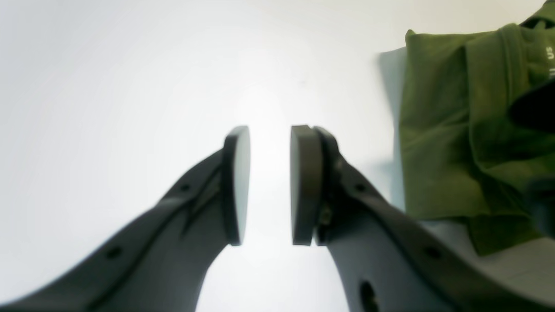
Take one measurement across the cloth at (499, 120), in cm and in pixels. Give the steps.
Actual size ≈ 15.1 cm
Edges: (499, 29), (499, 250)
Apparent size = 250 - 29 = 221 px
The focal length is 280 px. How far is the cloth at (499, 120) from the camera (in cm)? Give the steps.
Distance = focal length × actual size / apparent size = 280 × 15.1 / 221 = 19.1 cm
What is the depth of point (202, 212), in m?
0.080
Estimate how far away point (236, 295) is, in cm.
21.7
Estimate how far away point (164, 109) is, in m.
0.273
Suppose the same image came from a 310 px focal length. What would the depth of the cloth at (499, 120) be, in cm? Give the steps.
Distance = focal length × actual size / apparent size = 310 × 15.1 / 221 = 21.2 cm
